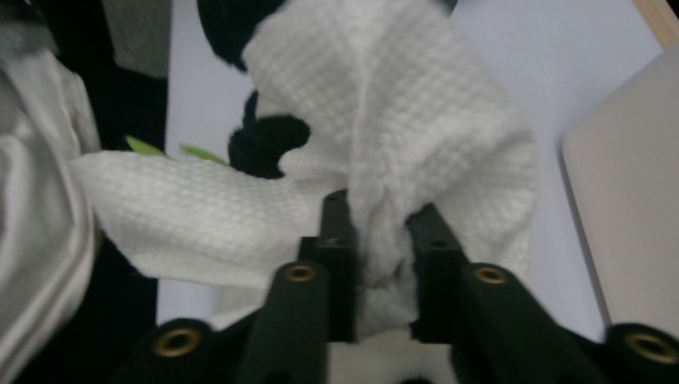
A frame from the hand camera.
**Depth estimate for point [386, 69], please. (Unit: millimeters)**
85 mm

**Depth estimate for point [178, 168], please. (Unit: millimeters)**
92 mm

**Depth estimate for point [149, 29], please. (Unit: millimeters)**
1128 mm

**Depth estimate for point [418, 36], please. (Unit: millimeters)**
86 mm

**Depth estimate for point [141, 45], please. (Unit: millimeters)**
1101 mm

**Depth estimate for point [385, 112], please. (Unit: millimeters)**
88 mm

